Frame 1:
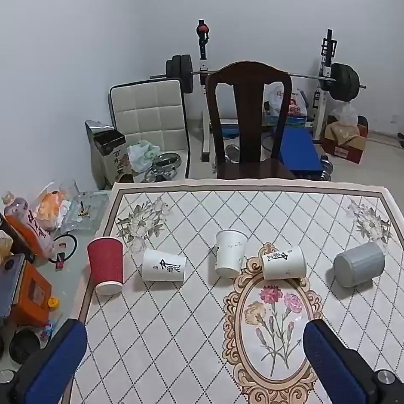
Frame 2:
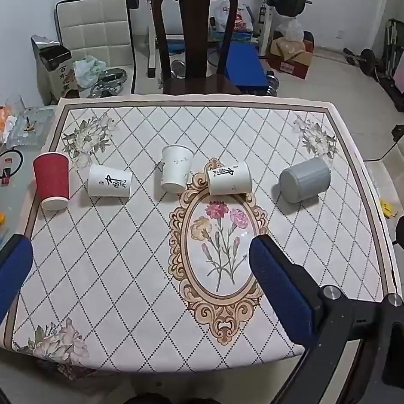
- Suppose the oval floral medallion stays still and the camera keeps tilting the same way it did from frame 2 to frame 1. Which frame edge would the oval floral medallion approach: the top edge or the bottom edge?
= the bottom edge
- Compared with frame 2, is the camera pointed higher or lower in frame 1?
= higher
